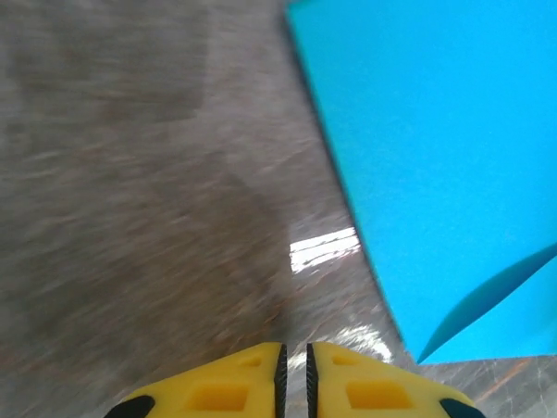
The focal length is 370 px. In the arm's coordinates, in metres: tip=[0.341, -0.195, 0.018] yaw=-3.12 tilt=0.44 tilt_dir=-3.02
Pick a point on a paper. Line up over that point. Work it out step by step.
Paper: at (453, 104)
Spot straight below the gripper: (287, 344)
Error right in the picture: about 0.045 m
Error up in the picture: about 0.060 m
Picture right, in the arm's axes = (cos(yaw), sin(yaw)) = (cos(-3.12), sin(-3.12)) = (-1.000, -0.022)
Picture up, in the arm's axes = (-sin(yaw), cos(yaw)) = (0.022, -1.000)
Move = error right * picture right + error up * picture up = 0.045 * (-1.000, -0.022) + 0.060 * (0.022, -1.000) = (-0.044, -0.061) m
Target = tip + move = (0.341, -0.195) + (-0.044, -0.061) = (0.297, -0.256) m
Distance to move = sqrt((-0.044)^2 + (-0.061)^2) = 0.075 m
Lined up already (within 0.02 m)? 0.075 >= 0.02, so no
